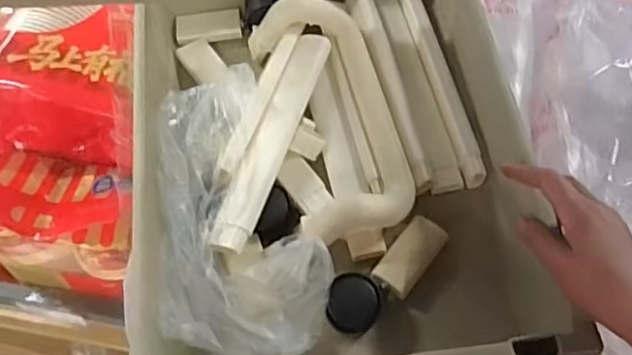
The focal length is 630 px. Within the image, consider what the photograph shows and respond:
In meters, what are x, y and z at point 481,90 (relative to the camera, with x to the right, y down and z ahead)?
(0.153, -0.081, 0.584)

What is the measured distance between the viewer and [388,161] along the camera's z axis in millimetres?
575

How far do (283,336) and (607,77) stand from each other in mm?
422

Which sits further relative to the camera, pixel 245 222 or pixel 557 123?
pixel 557 123

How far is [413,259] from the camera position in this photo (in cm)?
54.6

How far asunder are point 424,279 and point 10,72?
0.495 meters

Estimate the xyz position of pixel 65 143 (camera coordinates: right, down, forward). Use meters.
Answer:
(-0.291, -0.040, 0.717)

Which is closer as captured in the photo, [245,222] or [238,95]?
[245,222]

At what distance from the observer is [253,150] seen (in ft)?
1.857

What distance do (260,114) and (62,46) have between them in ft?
0.869

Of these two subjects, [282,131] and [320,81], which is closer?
[282,131]

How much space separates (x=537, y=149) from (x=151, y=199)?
37.8 centimetres

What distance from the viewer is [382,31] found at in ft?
2.139

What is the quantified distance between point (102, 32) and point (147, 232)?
0.305m

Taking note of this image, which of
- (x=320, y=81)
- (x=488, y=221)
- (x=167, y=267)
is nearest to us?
(x=167, y=267)

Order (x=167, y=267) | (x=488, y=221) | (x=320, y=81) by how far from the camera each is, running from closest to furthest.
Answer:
(x=167, y=267) < (x=488, y=221) < (x=320, y=81)

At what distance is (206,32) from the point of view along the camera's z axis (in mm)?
681

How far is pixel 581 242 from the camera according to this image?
1.445 ft

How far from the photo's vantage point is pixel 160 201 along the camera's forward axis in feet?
1.752

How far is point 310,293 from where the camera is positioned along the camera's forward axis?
20.48 inches

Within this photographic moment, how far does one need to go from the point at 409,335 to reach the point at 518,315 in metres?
0.089

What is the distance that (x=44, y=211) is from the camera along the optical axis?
0.696 m

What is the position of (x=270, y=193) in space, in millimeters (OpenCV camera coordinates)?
(-40, 14, 555)
